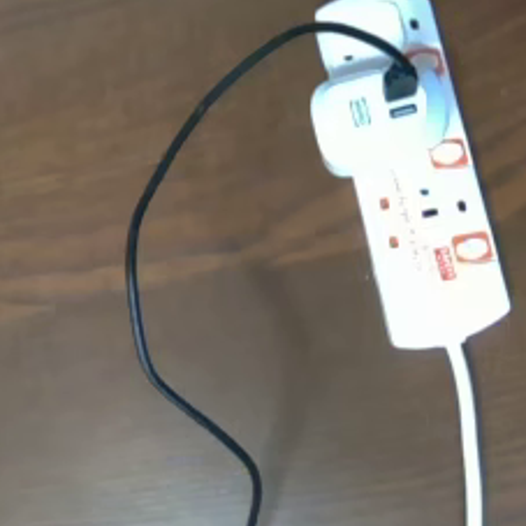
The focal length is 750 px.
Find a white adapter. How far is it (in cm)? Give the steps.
Pixel: (390, 130)
Opposite edges: (356, 183), (472, 150)
Apparent size = √((472 - 356)² + (183 - 150)²) = 121 px
Actual size ≈ 6.6 cm
Distance = focal length · actual size / apparent size = 750 · 6.6 / 121 = 40.9 cm
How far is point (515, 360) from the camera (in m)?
0.418
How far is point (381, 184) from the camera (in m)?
0.420
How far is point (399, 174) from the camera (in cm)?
41.7
